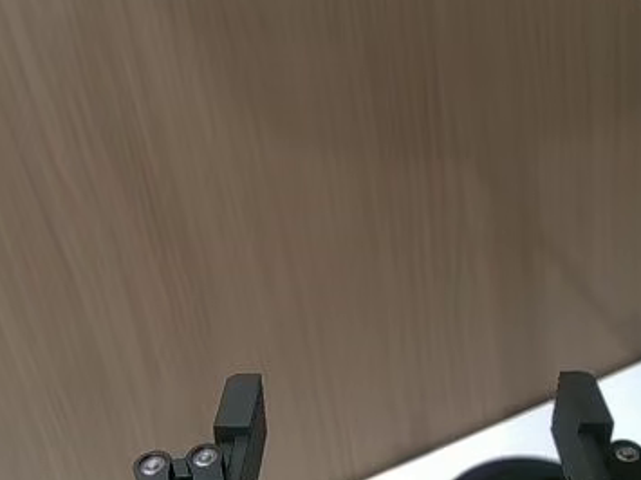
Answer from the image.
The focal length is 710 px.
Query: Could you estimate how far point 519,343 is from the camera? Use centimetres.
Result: 48.7 centimetres
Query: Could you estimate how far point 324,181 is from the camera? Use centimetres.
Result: 39.7 centimetres
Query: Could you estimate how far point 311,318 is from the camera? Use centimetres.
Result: 42.0 centimetres
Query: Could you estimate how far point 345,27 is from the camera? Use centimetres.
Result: 37.5 centimetres
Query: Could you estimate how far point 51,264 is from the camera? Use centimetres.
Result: 35.8 centimetres
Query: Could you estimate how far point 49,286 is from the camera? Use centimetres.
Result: 36.0 centimetres
